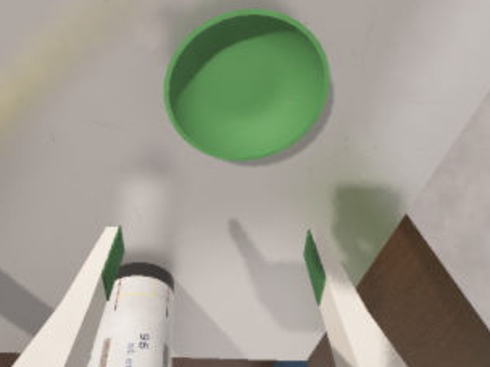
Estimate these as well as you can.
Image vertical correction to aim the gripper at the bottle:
down
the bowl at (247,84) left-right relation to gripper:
right
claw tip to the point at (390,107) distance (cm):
17.6
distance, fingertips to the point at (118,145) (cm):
13.4
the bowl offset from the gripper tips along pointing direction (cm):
11.1
